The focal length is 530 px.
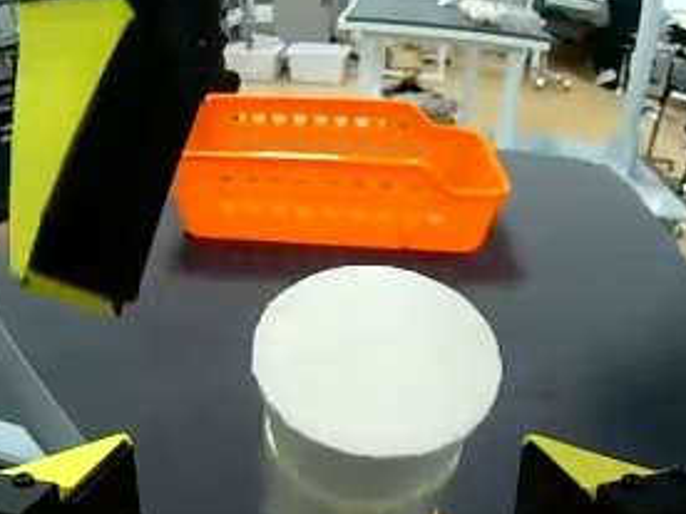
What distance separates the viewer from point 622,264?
17.80 inches

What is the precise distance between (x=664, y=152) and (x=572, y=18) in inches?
72.36

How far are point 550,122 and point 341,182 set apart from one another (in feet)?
10.10

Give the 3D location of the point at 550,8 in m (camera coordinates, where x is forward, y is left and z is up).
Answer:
(3.995, -1.831, 2.158)

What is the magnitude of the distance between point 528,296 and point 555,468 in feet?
1.11

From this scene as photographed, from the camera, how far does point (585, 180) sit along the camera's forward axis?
605mm

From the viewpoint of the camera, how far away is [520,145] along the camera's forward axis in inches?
96.33

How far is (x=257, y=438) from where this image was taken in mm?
288

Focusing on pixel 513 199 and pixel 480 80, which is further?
pixel 480 80

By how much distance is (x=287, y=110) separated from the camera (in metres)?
0.52

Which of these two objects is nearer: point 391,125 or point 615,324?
point 615,324

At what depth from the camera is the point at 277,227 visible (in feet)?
1.45

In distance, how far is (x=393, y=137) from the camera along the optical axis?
52.6cm

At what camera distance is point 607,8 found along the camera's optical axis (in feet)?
12.31

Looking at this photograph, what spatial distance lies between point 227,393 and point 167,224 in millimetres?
217

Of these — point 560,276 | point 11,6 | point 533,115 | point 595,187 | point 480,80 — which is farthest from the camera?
point 480,80

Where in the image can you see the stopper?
(376,366)

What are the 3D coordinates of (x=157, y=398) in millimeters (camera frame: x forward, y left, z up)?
(306, 114, -89)
